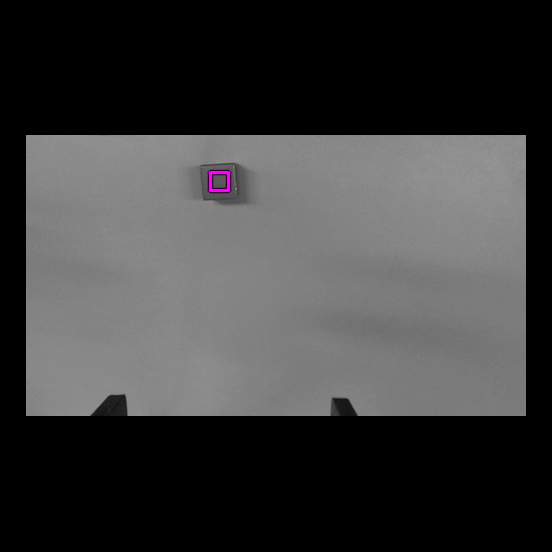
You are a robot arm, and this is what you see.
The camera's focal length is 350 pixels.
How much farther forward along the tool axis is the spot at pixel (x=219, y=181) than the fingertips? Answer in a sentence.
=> The along-axis distance from the fingertips to the spot at pixel (x=219, y=181) works out to 34.9 centimetres.
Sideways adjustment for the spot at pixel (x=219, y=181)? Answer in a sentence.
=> The sideways correction needed to align the end effector with the spot at pixel (x=219, y=181) is 3.7 centimetres left.
